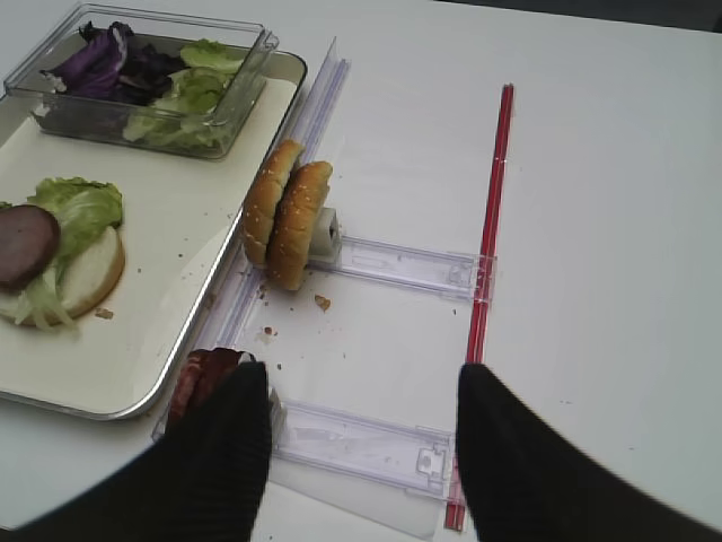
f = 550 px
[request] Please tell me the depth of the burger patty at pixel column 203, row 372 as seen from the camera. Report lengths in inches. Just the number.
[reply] 11.7
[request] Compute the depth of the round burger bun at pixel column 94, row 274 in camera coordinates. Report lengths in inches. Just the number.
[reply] 15.1
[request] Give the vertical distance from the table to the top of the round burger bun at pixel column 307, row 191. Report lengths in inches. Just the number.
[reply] 3.1
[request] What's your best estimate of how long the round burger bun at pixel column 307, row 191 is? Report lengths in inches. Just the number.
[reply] 3.3
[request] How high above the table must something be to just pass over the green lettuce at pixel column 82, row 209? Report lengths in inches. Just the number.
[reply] 1.5
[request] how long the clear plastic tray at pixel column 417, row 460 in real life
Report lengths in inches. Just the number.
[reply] 4.0
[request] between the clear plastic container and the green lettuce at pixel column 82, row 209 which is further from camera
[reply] clear plastic container
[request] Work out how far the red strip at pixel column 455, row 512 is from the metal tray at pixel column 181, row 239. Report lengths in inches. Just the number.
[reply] 10.6
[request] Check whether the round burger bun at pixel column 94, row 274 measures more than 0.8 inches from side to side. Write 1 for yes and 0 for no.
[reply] 1
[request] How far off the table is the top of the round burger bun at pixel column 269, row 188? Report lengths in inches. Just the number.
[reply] 3.6
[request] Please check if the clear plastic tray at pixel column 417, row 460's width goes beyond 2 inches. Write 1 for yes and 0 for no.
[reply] 0
